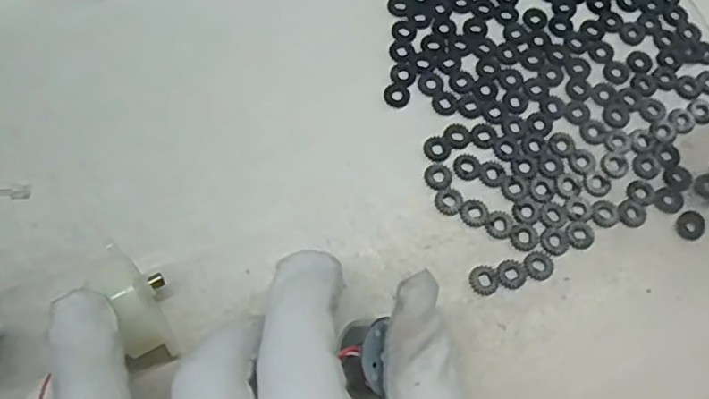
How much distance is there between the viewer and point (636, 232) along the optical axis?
231 mm

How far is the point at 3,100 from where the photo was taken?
0.238m

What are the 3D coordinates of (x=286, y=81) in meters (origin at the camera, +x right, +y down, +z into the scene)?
(-0.027, -0.047, 0.245)

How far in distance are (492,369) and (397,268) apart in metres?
0.048

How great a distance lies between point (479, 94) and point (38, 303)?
182 millimetres

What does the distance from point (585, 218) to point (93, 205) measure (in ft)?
0.606

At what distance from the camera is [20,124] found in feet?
0.771

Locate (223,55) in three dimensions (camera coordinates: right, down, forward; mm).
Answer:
(-53, -58, 248)

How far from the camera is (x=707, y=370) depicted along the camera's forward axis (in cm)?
21.1

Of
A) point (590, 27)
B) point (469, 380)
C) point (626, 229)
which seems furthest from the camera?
point (590, 27)

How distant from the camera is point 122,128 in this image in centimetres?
23.6

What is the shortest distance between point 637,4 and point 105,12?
0.750 ft

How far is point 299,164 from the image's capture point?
0.771 ft

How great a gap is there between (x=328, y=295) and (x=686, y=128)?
6.65 inches

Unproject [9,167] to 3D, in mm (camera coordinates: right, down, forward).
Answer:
(-128, -12, 227)

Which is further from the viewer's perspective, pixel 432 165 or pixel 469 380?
pixel 432 165

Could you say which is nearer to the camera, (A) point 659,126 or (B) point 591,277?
(B) point 591,277

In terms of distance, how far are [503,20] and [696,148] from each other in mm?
94

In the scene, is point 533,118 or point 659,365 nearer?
point 659,365

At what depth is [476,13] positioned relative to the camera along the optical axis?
26.4 cm

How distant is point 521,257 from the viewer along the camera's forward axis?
8.88 inches

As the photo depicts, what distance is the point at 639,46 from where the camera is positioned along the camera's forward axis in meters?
0.261

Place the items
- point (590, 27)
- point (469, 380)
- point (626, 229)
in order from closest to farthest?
point (469, 380) → point (626, 229) → point (590, 27)
